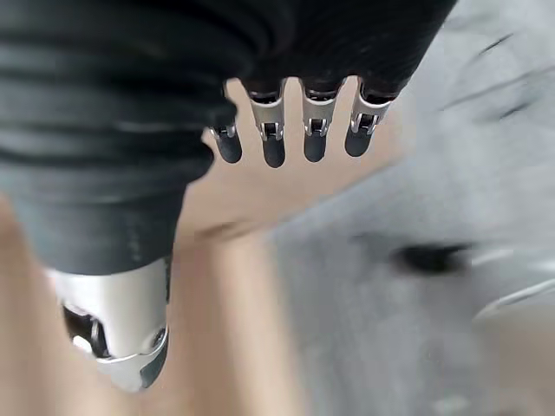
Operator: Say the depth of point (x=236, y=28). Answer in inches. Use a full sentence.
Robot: In this image, the depth of point (x=236, y=28) is roughly 2 in.
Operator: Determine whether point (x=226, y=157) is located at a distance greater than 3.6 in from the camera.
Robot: yes
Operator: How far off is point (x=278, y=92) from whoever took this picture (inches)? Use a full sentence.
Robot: The estimated depth of point (x=278, y=92) from the camera is 5 in.
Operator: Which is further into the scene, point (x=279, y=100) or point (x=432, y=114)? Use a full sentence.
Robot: As for point (x=279, y=100) and point (x=432, y=114), the farther away is point (x=432, y=114).
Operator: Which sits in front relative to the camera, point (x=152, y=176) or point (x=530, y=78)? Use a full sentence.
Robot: Looking at point (x=152, y=176) and point (x=530, y=78), what sits nearer the lens is point (x=152, y=176).
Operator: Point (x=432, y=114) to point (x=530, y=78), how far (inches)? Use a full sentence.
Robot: The actual distance between point (x=432, y=114) and point (x=530, y=78) is close to 7 in.
